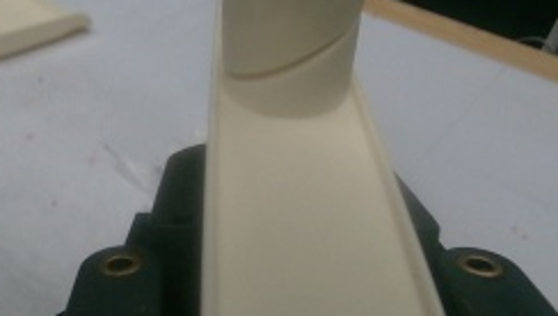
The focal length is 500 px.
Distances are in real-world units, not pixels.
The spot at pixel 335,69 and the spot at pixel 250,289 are 5 centimeters apart.
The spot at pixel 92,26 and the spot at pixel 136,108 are 12 centimeters apart.
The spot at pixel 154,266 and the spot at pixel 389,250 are 4 centimeters apart.
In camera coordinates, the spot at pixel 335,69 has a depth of 10 centimeters.
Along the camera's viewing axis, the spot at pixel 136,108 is 31 centimeters out.
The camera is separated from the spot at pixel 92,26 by 39 centimeters.
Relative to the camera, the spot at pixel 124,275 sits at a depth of 7 centimeters.
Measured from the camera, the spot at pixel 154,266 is 7 centimeters away.
